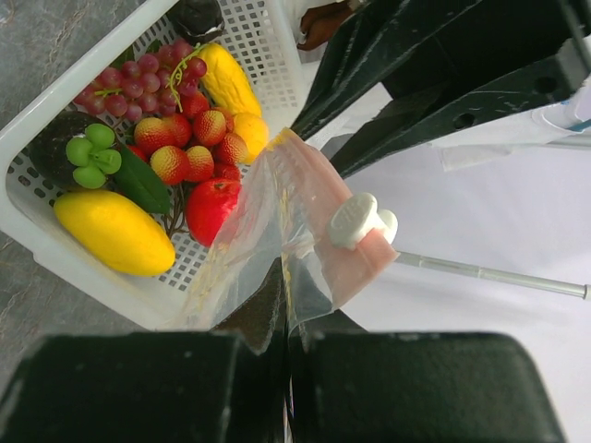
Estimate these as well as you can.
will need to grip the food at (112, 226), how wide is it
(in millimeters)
58

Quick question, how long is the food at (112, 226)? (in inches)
4.4

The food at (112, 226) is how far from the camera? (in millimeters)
315

